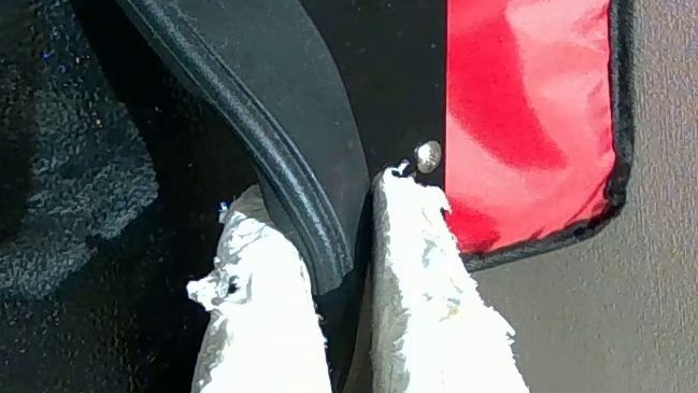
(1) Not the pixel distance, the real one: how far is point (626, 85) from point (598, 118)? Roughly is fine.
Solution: Roughly 0.02 meters.
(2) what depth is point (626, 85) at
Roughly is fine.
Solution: The camera is 0.34 meters from point (626, 85).
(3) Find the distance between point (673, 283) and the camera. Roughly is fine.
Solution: It's 0.36 meters away.
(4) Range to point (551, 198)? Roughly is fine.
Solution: Estimated at 0.36 meters.
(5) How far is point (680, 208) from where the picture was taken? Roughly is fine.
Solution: The camera is 0.34 meters from point (680, 208).
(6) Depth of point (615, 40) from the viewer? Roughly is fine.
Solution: About 0.33 meters.
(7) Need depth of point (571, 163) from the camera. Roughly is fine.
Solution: Looks like 0.35 meters.
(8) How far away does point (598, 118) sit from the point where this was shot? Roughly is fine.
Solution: 0.34 meters or so.
